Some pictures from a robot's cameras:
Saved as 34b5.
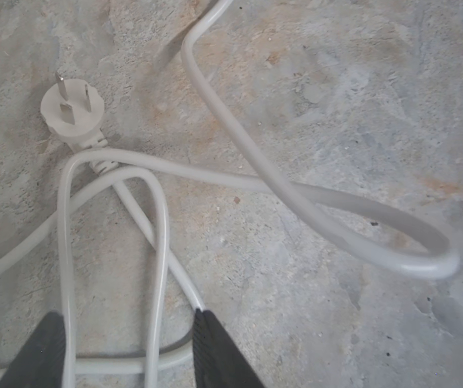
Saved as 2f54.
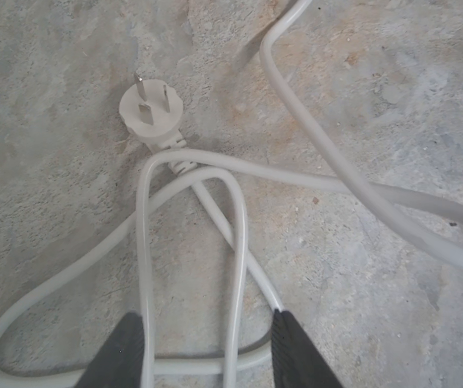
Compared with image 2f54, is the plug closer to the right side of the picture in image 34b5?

no

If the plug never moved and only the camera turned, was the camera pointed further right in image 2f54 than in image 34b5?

no

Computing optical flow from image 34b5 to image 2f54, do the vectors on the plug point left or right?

right

